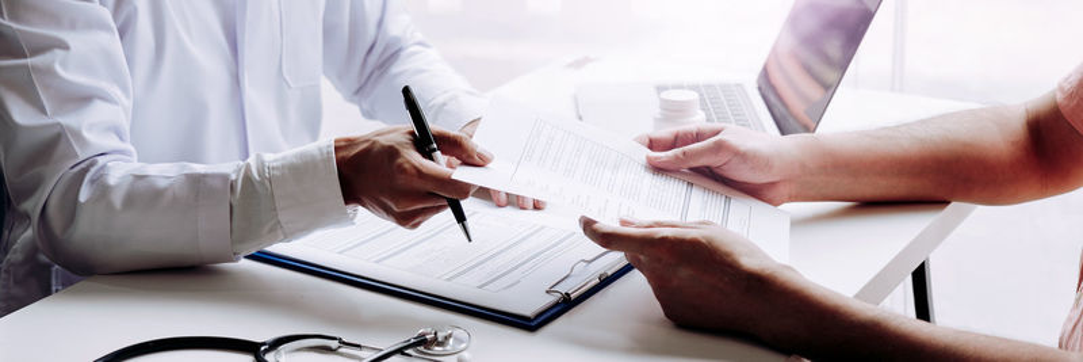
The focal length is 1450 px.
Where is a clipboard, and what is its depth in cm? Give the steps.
Position in the image: (558, 289)
Opposite edges: (247, 256), (623, 275)
Apparent size = √((623 − 247)² + (275 − 256)²) = 376 px
True size ≈ 28.9 cm
Depth = focal length × true size / apparent size = 1450 × 28.9 / 376 = 111.4 cm
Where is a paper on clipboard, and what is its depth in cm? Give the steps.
Position in the image: (462, 267)
Opposite edges: (272, 246), (624, 265)
Apparent size = √((624 − 272)² + (265 − 246)²) = 353 px
True size ≈ 28.4 cm
Depth = focal length × true size / apparent size = 1450 × 28.4 / 353 = 116.7 cm
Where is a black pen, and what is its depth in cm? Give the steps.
Position in the image: (431, 151)
Opposite edges: (404, 87), (470, 240)
Apparent size = √((470 − 404)² + (240 − 87)²) = 167 px
True size ≈ 13.0 cm
Depth = focal length × true size / apparent size = 1450 × 13.0 / 167 = 112.9 cm
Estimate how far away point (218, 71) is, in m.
1.410
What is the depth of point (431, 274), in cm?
113.2
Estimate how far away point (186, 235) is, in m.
1.139
